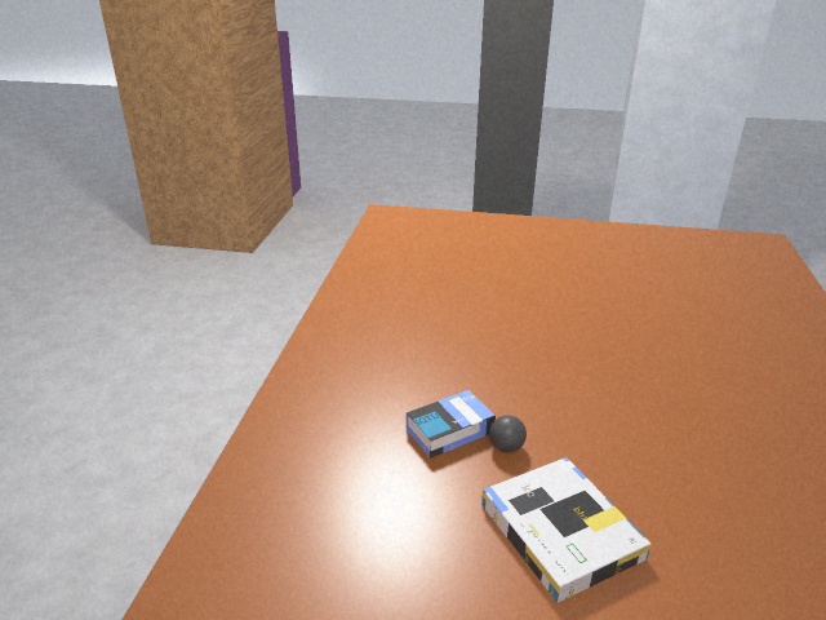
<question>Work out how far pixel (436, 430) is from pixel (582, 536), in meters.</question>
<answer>0.189 m.</answer>
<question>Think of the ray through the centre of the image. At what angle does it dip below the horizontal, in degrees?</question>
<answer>31°.</answer>
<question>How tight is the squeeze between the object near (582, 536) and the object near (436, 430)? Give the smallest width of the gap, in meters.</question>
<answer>0.081 m.</answer>
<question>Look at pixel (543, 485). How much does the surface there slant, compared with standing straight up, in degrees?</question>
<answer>90°.</answer>
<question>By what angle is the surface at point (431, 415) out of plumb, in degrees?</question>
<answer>90°.</answer>
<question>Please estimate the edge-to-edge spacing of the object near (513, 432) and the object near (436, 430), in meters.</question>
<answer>0.006 m.</answer>
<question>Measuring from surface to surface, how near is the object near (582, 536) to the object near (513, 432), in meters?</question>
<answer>0.039 m.</answer>
